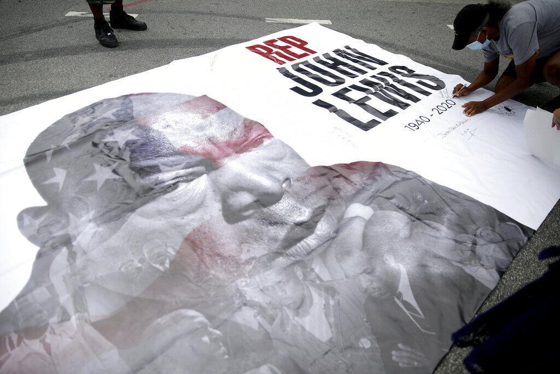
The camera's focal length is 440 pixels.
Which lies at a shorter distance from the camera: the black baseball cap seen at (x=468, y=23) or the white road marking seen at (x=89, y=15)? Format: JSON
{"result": "black baseball cap"}
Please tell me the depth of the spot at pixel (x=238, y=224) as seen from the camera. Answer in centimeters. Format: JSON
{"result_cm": 175.8}
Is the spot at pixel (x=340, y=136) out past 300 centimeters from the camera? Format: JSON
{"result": false}
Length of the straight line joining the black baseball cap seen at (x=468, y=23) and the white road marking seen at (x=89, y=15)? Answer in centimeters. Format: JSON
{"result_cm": 271.6}
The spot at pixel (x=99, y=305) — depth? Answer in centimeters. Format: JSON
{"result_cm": 150.8}
